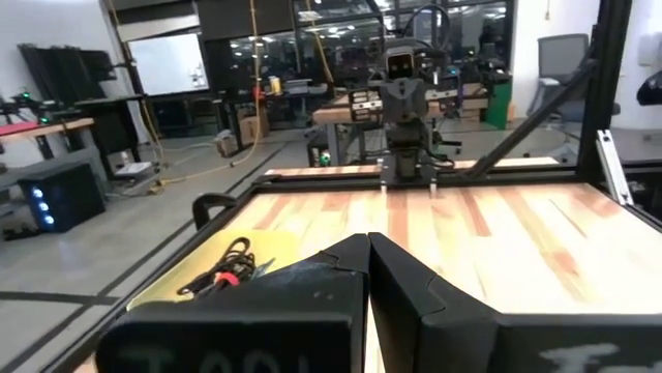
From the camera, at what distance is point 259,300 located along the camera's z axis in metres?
0.052

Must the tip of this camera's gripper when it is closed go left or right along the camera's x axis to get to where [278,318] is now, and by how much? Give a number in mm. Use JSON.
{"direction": "left", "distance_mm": 16}

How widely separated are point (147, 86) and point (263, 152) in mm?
1769

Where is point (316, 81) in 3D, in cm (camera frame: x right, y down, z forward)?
(-23.7, -141.2, 434.9)

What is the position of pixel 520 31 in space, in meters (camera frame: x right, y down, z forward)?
(2.103, -1.785, 3.738)

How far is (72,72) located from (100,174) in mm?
1512

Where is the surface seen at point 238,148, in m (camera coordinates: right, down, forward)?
(-1.372, -0.593, 4.795)

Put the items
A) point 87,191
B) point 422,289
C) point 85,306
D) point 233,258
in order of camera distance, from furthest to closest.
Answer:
point 87,191, point 85,306, point 233,258, point 422,289

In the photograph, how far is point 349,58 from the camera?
161.85 inches

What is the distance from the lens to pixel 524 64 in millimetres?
3818

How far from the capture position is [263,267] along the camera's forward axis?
0.449 meters

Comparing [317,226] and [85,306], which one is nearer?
[317,226]

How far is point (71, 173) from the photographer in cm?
308.5

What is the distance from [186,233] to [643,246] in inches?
106.72

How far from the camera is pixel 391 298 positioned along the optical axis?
0.076 m

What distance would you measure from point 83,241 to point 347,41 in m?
3.493

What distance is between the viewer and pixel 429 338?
0.054 m

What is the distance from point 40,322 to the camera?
1794 mm

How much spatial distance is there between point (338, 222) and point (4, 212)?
12.520 ft

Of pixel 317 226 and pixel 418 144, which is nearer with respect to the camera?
pixel 317 226

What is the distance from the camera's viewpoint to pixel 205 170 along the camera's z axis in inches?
167.63

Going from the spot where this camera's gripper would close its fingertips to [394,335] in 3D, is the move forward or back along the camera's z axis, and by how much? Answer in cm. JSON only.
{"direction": "back", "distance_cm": 3.5}

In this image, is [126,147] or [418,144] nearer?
[418,144]

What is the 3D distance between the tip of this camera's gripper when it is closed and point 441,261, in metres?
0.409

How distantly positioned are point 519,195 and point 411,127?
0.253 m

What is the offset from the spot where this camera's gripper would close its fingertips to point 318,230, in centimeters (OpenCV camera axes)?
(-4.0, 5.5, 50.6)

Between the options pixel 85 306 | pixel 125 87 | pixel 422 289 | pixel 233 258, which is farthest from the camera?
pixel 125 87
